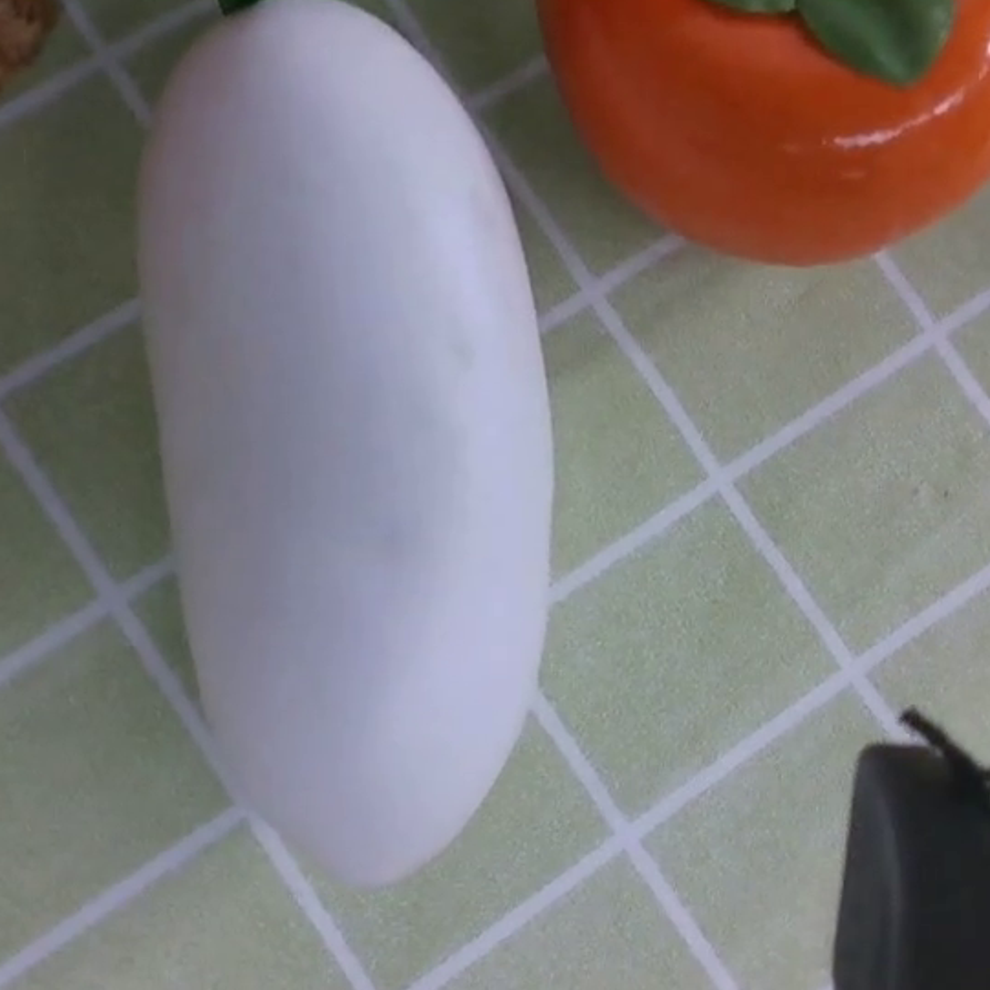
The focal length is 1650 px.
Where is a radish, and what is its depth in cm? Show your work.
Pixel: (344, 355)
Edge pixels: (147, 345), (530, 293)
Size in pixels = √((530 − 147)² + (345 − 293)²) = 387 px
True size ≈ 5.5 cm
Depth = focal length × true size ÷ size in pixels = 1650 × 5.5 ÷ 387 = 23.4 cm
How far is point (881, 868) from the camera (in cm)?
10.0
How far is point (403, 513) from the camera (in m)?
0.222
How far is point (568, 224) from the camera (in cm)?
29.6
